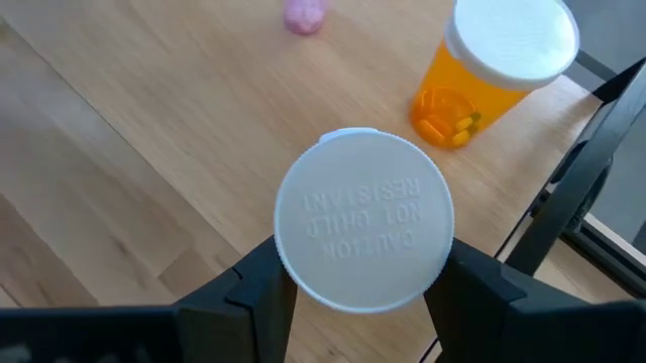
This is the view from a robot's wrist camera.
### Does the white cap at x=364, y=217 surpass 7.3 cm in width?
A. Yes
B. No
B. No

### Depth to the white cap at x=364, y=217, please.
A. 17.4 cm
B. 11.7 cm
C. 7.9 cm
C. 7.9 cm

